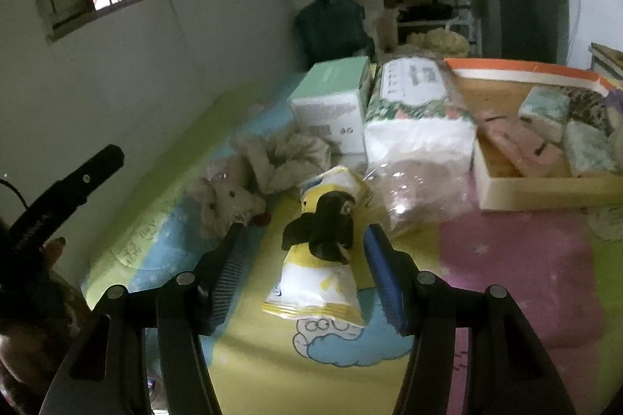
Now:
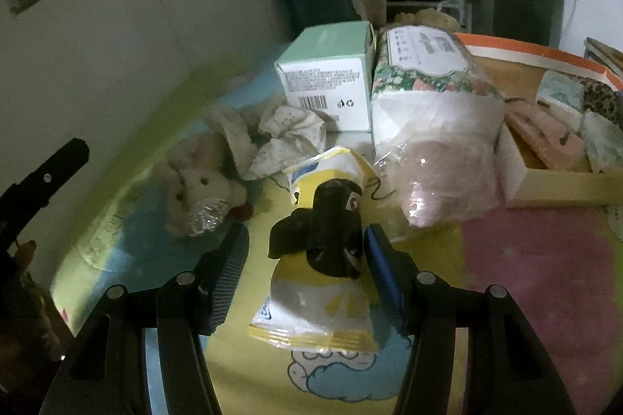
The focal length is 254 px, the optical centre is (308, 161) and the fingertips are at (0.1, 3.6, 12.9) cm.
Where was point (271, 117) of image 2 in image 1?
[286, 143]
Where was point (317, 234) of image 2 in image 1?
[317, 231]
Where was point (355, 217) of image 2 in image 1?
[347, 220]
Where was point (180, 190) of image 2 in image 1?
[213, 200]
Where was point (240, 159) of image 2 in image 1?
[261, 177]
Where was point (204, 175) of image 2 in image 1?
[232, 189]
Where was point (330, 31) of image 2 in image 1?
[333, 68]
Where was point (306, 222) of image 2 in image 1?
[309, 223]
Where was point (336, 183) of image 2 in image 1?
[334, 194]
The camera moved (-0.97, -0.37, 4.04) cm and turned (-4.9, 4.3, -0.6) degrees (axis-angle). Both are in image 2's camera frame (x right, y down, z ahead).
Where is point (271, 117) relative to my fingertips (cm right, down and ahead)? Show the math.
Match in image 1: (286, 143)
Lens distortion: small
Without the rotation = (286, 143) rotated by (4.9, -4.3, 0.6) degrees = (267, 120)
Shift in x = 267 - 271 = -4 px, too small to triangulate
Depth by eye: about 18.4 cm
Right of the camera = (x - centre x) * depth / focal length = (271 - 308) * 18.4 / 254 = -2.7 cm
Down from the camera = (y - centre y) * depth / focal length = (117 - 161) * 18.4 / 254 = -3.2 cm
From the fingertips = (right, down, depth) - fingertips = (-2.7, -3.2, 18.4) - (0.1, 3.6, 12.9) = (-2.8, -6.8, 5.5) cm
Between the fingers? no
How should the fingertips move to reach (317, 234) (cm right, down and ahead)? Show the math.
Match in image 1: (317, 231)
Lens distortion: small
Without the rotation = (317, 231) rotated by (4.9, -4.3, 0.6) degrees = (297, 208)
Shift in y = 208 - 234 = -26 px
Pixels from centre = 208 - 161 = 47 px
Depth = (focal length * move down - pixels from centre * move ahead) / shift = (254 * (-0.37) - 47 * 4.04) / (-26) = (-93.98 - 189.88) / (-26) = -283.86 / (-26) = 10.9 cm
Right of the camera = (x - centre x) * depth / focal length = (317 - 308) * 10.9 / 254 = 0.4 cm
Down from the camera = (y - centre y) * depth / focal length = (234 - 161) * 10.9 / 254 = 3.1 cm
From the fingertips = (right, down, depth) - fingertips = (0.4, 3.1, 10.9) - (0.1, 3.6, 12.9) = (0.3, -0.5, -2.0) cm
Between the fingers? yes
